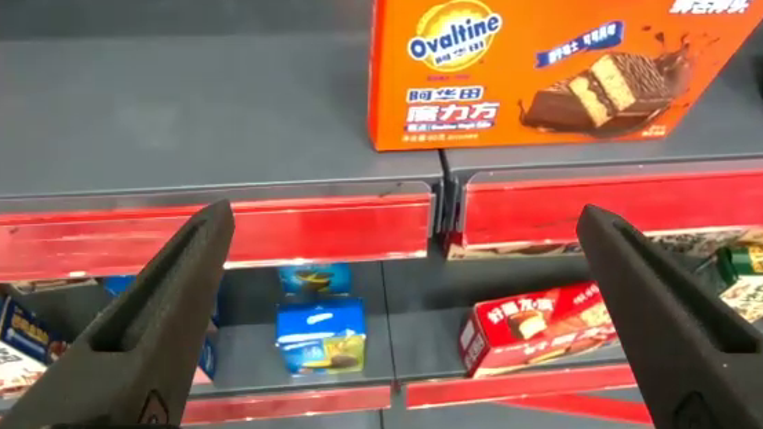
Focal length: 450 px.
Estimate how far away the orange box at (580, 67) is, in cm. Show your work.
Actual size ≈ 17.9 cm
Opposite edges: (371, 67), (722, 67)
Apparent size = 722 − 371 = 351 px
Depth = focal length × actual size ÷ apparent size = 450 × 17.9 ÷ 351 = 22.9 cm
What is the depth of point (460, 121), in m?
0.25
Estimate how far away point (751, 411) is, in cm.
6.8
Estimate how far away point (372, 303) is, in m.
0.69
